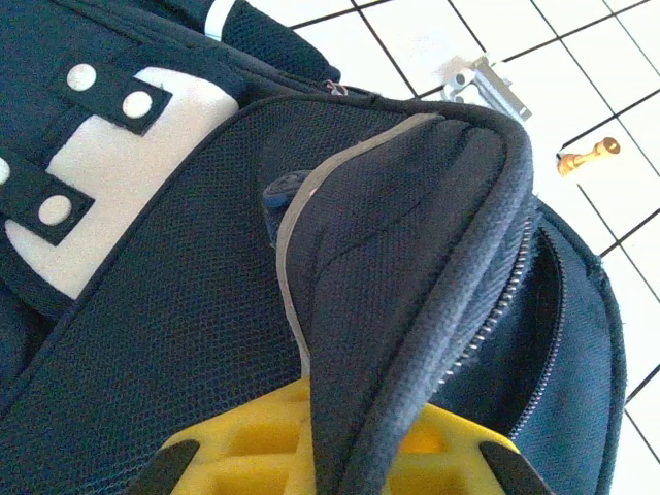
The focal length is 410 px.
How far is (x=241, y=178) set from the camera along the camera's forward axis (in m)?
0.159

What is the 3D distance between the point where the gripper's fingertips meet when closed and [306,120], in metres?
0.101

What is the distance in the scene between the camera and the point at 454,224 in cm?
6.3

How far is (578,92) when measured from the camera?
409mm

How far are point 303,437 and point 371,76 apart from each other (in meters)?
0.336

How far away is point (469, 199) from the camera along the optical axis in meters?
0.064

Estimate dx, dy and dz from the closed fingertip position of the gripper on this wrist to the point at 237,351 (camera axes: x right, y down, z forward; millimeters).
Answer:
(-31, -1, 41)

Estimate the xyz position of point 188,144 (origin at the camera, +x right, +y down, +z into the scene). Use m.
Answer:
(-0.063, -0.048, 0.184)

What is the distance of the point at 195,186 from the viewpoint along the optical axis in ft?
0.533

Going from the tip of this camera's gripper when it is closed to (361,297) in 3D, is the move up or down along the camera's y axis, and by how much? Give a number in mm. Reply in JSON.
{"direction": "up", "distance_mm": 26}

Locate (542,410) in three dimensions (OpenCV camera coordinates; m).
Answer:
(0.079, 0.059, 0.148)

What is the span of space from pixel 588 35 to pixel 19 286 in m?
0.550

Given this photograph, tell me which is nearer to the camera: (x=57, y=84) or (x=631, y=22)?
(x=57, y=84)

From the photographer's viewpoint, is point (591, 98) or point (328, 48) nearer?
point (328, 48)

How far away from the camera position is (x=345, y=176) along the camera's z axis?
0.090 m

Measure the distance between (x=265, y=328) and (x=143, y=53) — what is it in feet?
0.499

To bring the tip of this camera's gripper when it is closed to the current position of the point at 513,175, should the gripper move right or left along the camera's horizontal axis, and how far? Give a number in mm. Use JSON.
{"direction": "right", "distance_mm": 28}

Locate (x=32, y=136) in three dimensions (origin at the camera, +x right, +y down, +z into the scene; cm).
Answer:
(-13.7, -5.2, 18.6)

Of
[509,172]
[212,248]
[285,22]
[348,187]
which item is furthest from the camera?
[285,22]

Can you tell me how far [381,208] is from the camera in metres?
0.078

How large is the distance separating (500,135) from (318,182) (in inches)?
1.61

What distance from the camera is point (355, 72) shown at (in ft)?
1.130

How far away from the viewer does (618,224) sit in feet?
1.222

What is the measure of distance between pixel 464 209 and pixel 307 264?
35 mm

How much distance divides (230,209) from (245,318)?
43 millimetres

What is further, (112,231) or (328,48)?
(328,48)

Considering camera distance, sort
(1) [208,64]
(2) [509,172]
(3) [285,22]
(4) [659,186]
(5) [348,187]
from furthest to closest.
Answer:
(4) [659,186], (3) [285,22], (1) [208,64], (5) [348,187], (2) [509,172]
